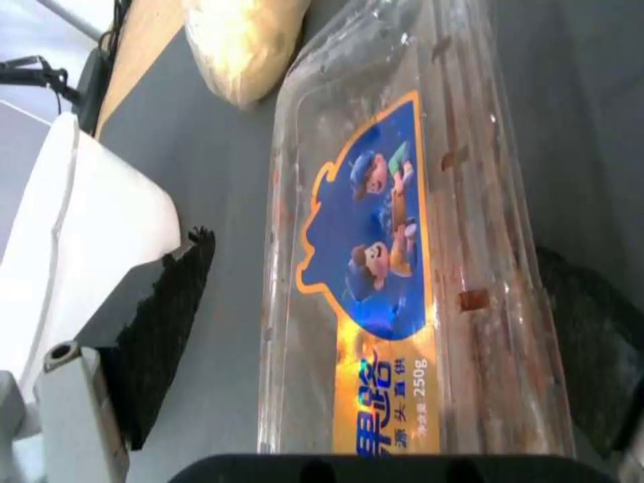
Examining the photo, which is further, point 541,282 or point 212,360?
point 212,360

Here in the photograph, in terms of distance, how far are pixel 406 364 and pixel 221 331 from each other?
15.5cm

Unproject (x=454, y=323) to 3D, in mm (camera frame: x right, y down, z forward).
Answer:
(36, 17, 90)

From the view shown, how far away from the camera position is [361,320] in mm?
107

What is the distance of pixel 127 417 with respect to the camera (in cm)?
7.2

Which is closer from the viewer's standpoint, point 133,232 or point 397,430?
point 397,430

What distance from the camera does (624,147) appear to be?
0.101 meters

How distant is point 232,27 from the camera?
0.204m

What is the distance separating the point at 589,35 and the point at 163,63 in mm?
447

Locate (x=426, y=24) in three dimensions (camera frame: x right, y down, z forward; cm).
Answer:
(3.9, -6.2, 12.3)

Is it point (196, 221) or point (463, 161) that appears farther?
point (196, 221)

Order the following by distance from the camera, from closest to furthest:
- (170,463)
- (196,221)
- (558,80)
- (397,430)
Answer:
(397,430)
(558,80)
(170,463)
(196,221)

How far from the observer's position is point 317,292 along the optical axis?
12.1 cm

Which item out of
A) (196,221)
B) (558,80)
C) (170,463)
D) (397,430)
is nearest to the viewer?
(397,430)

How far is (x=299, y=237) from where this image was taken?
5.30 inches

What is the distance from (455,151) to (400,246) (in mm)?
28

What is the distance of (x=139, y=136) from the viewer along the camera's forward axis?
1.369 ft

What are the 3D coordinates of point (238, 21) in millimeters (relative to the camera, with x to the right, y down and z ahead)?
(-53, -103, 203)

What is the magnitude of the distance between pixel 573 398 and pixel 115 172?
304 mm

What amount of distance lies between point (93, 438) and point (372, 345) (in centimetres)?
7.2

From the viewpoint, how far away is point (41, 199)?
0.324m

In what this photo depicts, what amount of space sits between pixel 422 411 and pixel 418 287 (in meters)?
0.026

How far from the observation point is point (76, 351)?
66mm
